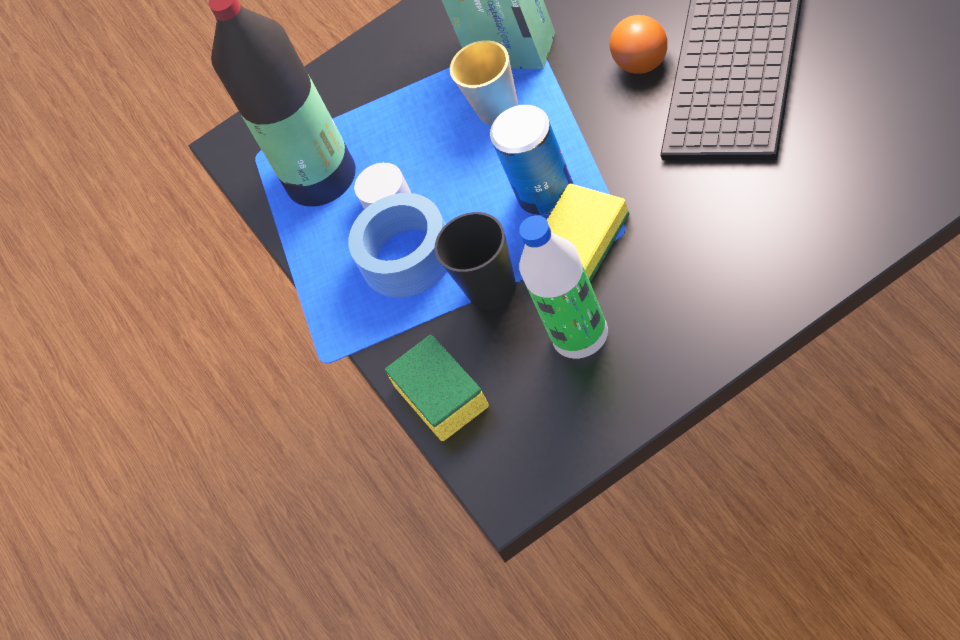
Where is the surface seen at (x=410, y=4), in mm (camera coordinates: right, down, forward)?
(-86, -392, 2481)

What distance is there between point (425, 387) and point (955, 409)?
3.268ft

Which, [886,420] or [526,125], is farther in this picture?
[886,420]

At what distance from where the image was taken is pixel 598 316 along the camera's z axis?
209.2 cm

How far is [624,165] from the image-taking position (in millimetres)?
2246

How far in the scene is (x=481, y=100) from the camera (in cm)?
228.3

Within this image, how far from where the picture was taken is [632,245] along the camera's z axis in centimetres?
218.1

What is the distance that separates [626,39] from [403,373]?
47.1cm

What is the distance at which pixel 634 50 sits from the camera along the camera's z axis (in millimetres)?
2264

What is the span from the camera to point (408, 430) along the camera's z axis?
6.982 ft

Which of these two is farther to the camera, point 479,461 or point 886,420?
point 886,420

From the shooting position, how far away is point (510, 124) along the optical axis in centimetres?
216.0

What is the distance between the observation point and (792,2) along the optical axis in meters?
2.291

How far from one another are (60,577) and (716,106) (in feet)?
4.516

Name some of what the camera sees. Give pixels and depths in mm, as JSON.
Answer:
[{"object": "cup", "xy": [485, 78], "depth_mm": 2334}]

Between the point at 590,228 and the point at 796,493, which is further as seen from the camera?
the point at 796,493

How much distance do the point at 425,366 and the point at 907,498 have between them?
2.988ft

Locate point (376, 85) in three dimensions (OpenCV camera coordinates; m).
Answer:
(-0.125, -0.284, 2.420)
